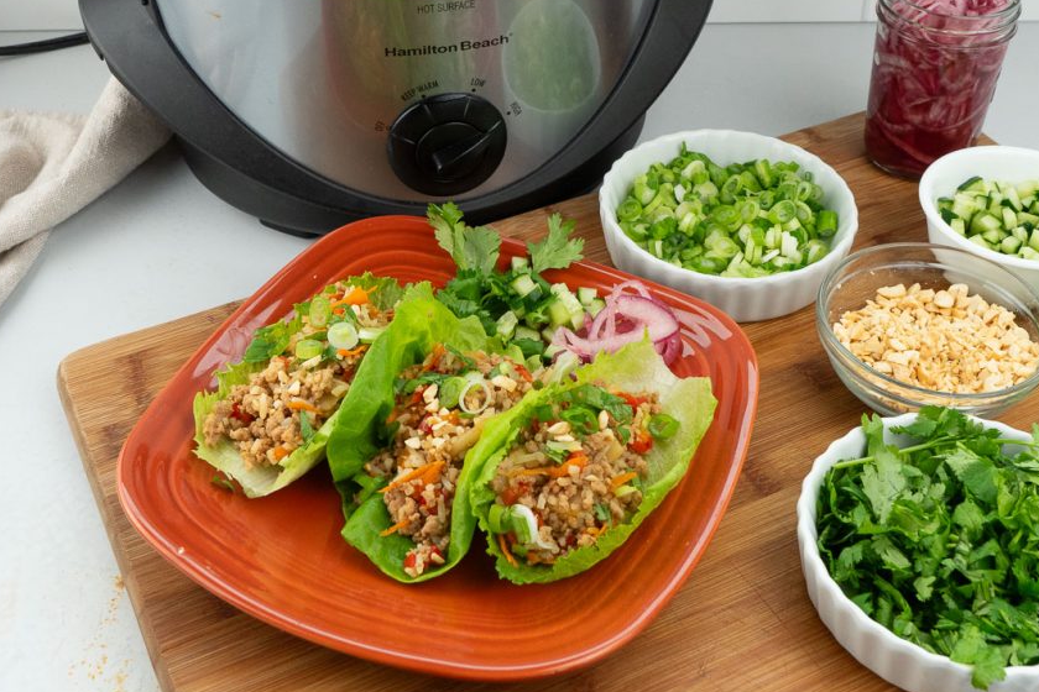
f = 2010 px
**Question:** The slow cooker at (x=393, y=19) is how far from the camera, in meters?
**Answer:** The camera is separated from the slow cooker at (x=393, y=19) by 0.890 meters.

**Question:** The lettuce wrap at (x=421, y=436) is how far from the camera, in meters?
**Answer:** The camera is separated from the lettuce wrap at (x=421, y=436) by 0.809 meters.

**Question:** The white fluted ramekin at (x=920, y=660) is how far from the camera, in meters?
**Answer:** The camera is separated from the white fluted ramekin at (x=920, y=660) by 0.764 meters.

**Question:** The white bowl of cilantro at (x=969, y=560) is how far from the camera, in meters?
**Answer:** The camera is separated from the white bowl of cilantro at (x=969, y=560) by 0.787 meters.

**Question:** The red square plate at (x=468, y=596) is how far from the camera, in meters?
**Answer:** The camera is separated from the red square plate at (x=468, y=596) by 0.797 meters.

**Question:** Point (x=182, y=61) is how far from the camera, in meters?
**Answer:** The camera is separated from point (x=182, y=61) by 0.942 meters.

